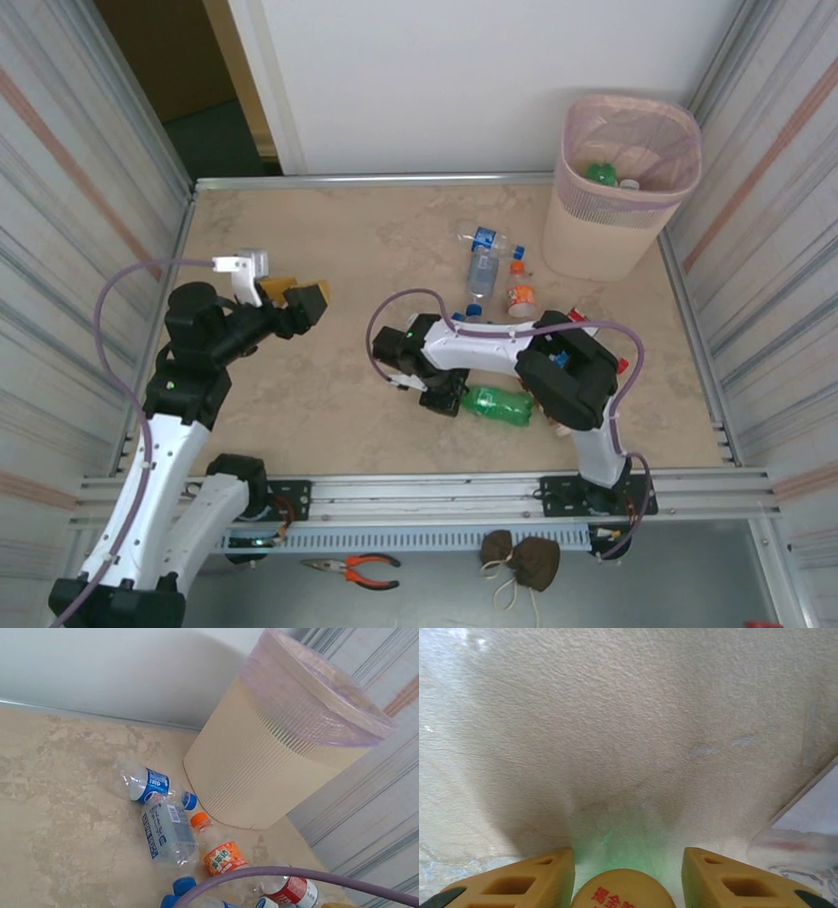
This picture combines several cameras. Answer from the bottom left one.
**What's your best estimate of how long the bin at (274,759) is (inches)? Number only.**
15.6

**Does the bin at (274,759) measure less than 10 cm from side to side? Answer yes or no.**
No.

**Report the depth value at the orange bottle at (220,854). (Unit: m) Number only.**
0.527

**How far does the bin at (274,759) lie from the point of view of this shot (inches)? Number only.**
22.4

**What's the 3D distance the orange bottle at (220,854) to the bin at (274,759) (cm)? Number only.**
18.0

